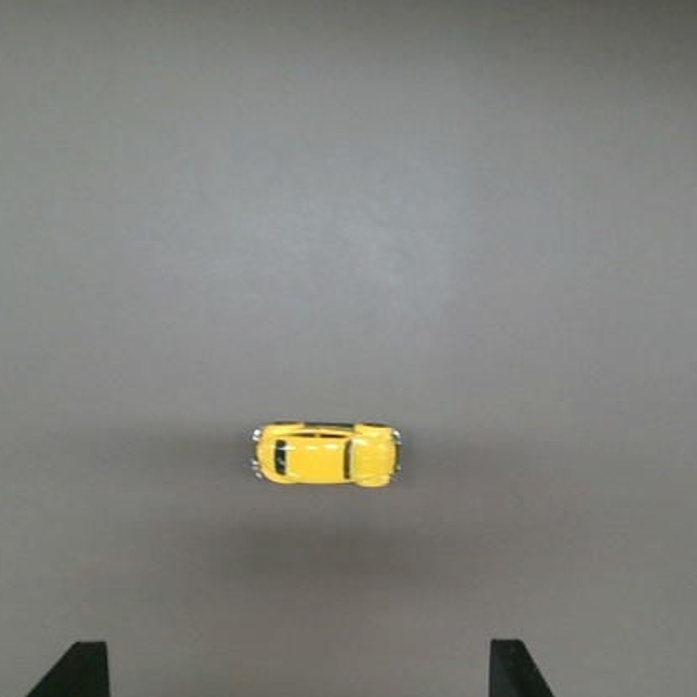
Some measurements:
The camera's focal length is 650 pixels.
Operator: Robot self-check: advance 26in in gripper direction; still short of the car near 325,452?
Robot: no
